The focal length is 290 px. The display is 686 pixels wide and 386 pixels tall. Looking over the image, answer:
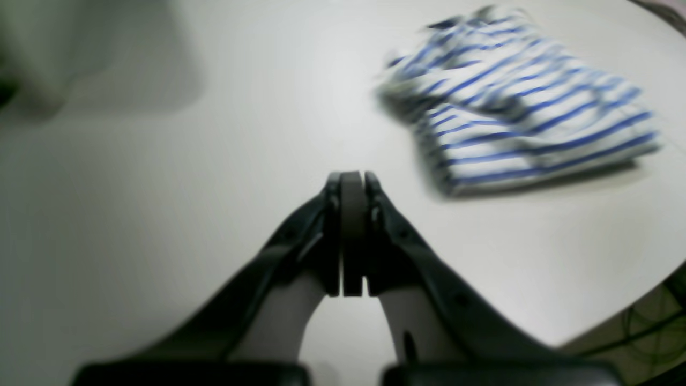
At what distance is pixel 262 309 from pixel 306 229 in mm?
28

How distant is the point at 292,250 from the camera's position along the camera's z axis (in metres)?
0.08

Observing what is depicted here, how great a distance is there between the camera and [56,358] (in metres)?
0.15

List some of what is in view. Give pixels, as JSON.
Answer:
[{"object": "T-shirt", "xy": [526, 102]}]

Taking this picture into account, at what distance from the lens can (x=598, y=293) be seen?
0.19 m

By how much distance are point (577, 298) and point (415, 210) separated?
121 mm

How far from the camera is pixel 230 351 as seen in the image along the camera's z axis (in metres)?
0.05

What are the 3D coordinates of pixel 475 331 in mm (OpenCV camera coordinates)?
(24, 26, 55)

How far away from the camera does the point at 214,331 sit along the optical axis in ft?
0.18

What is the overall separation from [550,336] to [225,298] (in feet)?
0.67

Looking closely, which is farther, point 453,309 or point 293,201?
point 293,201

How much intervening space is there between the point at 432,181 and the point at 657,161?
0.20m

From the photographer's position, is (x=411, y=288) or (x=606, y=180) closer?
(x=411, y=288)

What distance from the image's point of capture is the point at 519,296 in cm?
19.3

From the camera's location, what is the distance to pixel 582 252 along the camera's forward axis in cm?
20.6

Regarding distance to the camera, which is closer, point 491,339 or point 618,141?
point 491,339

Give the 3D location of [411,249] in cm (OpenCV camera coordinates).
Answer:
(1.7, 1.4, 7.8)

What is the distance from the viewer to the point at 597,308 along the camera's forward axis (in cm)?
18.8
